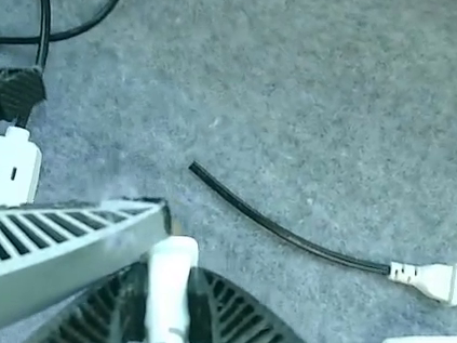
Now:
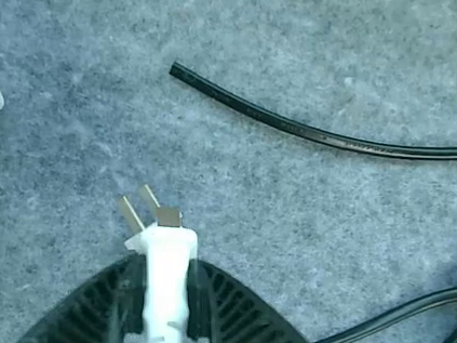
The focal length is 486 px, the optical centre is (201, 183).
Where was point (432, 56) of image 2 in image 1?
[367, 198]
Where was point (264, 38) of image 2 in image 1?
[258, 160]
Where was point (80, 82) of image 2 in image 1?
[124, 158]
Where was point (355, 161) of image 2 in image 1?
[306, 258]
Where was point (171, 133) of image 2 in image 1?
[180, 208]
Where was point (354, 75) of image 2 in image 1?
[314, 198]
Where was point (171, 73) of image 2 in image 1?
[190, 167]
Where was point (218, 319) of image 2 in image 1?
on the gripper
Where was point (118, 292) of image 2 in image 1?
on the gripper
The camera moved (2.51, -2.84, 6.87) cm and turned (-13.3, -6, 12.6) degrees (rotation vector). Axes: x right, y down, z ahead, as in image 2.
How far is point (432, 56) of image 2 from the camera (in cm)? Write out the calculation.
In image 1: (367, 198)
Lens distortion: small
Corrected for the turn = (367, 198) rotated by (13.3, 6, -12.6) degrees = (418, 37)
Disparity in y = 37 - 56 = -19 px
Pixels from centre = 37 - 183 = -146 px
Depth = (focal length × move down - pixels from centre × move ahead) / disparity = (486 × (-2.84) - (-146) × 6.87) / (-19) = (-1380.24 - (-1003.02)) / (-19) = -377.22 / (-19) = 19.9 cm
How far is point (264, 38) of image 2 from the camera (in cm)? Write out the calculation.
In image 1: (258, 160)
Lens distortion: small
Corrected for the turn = (258, 160) rotated by (13.3, 6, -12.6) degrees = (294, 24)
Disparity in x = 294 - 264 = 30 px
Pixels from centre = 294 - 201 = 93 px
Depth = (focal length × move right - pixels from centre × move ahead) / disparity = (486 × 2.51 - 93 × 6.87) / 30 = (1219.86 - 638.91) / 30 = 580.95 / 30 = 19.4 cm
